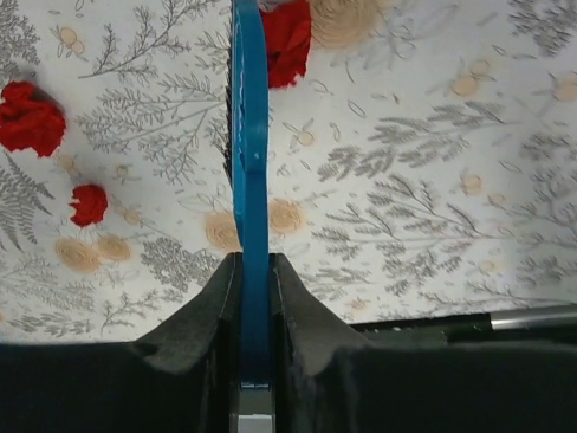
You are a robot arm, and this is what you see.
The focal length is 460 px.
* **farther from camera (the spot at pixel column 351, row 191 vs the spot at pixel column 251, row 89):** the spot at pixel column 351, row 191
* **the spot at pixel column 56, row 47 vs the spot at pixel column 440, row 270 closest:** the spot at pixel column 56, row 47
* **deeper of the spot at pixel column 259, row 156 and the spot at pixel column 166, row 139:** the spot at pixel column 166, row 139
